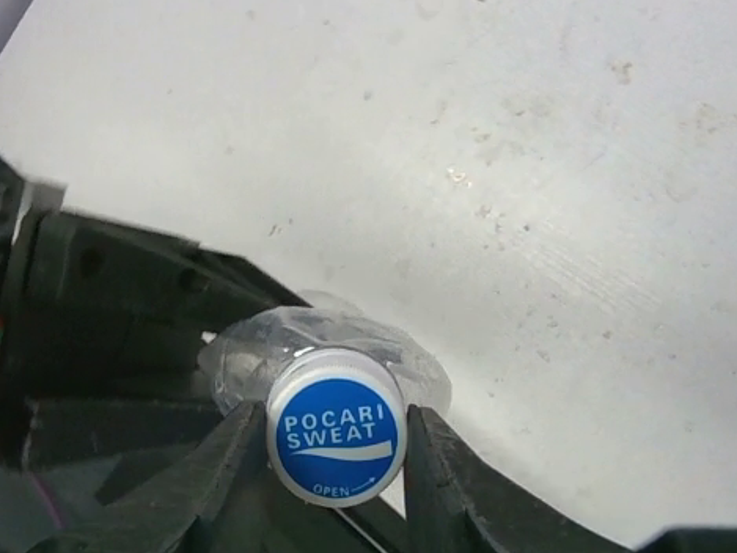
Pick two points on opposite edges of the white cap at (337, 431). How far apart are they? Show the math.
True span ≈ 3.2 cm
Edges: (337, 349), (337, 506)
Span in pixels = 506 - 349 = 157 px
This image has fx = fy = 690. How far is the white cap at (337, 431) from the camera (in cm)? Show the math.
Depth = focal length × true span / span in pixels = 690 × 3.2 / 157 = 14.1 cm
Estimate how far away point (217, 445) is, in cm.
11.1
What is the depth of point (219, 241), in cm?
57.6
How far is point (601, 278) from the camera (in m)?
0.47
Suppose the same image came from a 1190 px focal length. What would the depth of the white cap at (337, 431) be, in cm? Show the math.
Depth = focal length × true span / span in pixels = 1190 × 3.2 / 157 = 24.3 cm
